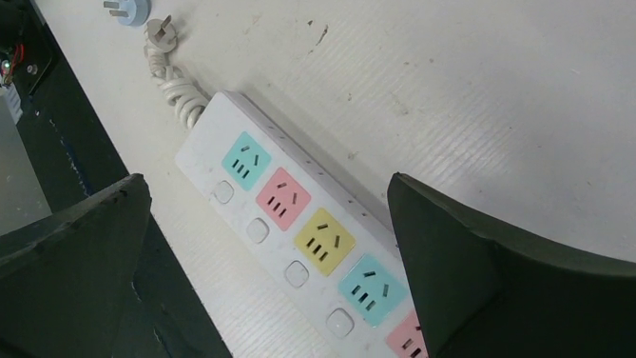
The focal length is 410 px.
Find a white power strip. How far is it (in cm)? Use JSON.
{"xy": [324, 248], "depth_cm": 27.2}
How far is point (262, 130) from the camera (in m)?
0.31
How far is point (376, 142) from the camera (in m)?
0.29
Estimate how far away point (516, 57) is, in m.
0.25
